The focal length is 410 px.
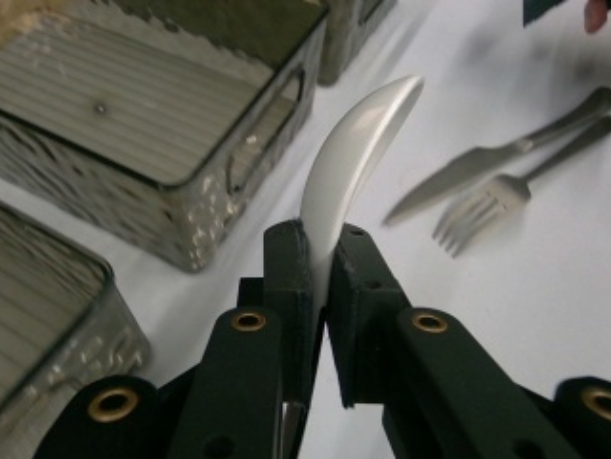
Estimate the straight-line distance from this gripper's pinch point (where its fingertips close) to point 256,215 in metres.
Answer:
0.136

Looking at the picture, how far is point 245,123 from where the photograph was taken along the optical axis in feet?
0.590

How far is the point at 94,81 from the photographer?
0.938 feet

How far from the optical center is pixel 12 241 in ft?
0.624

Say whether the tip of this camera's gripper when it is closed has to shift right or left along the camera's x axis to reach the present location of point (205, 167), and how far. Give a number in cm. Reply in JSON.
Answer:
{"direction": "left", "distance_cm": 4.2}

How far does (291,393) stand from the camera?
79 millimetres

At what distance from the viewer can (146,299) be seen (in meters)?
0.209

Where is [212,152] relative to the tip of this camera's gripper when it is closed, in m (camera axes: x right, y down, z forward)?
(-0.040, -0.038, 0.052)

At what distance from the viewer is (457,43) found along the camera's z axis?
35.6 cm

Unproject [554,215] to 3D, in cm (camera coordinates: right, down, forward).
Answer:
(15.4, -0.9, 26.8)

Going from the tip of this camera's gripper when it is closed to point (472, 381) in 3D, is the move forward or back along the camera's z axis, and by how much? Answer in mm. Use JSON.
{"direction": "back", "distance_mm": 56}

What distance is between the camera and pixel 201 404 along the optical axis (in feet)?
0.170

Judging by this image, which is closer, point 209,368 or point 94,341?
point 209,368

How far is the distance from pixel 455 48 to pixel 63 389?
363 mm

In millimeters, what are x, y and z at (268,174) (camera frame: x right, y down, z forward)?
(-24, -34, 259)

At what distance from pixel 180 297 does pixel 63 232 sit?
0.079m

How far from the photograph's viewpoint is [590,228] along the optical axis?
26.5 cm

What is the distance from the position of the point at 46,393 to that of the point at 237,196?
0.417 feet

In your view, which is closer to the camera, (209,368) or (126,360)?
(209,368)

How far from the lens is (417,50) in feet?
1.133

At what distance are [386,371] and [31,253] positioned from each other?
7.15 inches

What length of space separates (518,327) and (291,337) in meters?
0.188

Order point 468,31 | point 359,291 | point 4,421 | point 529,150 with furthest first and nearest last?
point 468,31, point 529,150, point 4,421, point 359,291

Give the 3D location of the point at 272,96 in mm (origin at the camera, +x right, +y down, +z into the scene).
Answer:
(-16, -64, 198)

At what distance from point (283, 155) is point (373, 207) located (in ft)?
0.220

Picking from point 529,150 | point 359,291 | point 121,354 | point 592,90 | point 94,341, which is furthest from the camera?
point 592,90

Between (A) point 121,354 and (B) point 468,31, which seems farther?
(B) point 468,31
